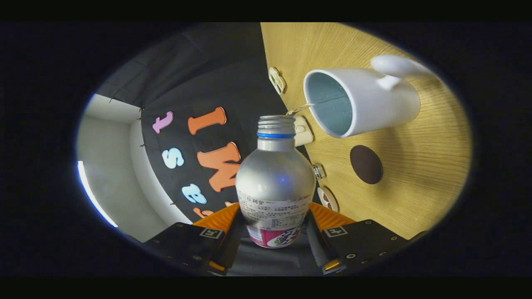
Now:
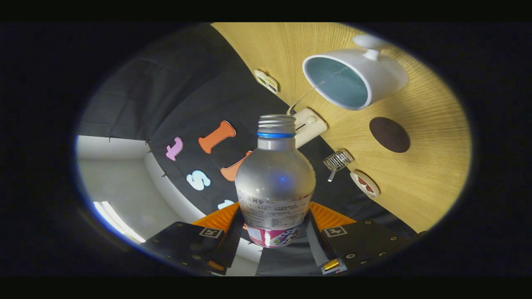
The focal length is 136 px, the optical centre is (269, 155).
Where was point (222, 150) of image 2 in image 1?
[206, 134]
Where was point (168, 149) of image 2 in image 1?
[157, 121]
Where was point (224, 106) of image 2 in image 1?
[224, 93]
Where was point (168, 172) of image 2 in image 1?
[147, 143]
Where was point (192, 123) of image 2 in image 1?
[188, 101]
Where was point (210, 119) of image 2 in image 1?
[208, 102]
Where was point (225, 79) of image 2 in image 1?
[236, 68]
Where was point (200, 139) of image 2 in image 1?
[190, 119]
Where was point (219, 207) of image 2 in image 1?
[186, 189]
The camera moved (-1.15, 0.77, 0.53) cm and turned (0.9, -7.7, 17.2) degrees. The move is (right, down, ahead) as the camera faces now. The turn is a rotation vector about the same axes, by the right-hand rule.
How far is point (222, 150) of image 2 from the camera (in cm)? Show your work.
In image 1: (206, 134)
Lens distortion: small
Without the rotation = (206, 134) rotated by (-0.9, 7.7, -17.2) degrees = (224, 153)
Shift in y = 153 - 150 = 3 px, too small to triangulate
Estimated depth ≈ 85.7 cm
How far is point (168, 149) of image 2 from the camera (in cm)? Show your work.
In image 1: (157, 121)
Lens distortion: too large to triangulate
Estimated depth ≈ 89.7 cm
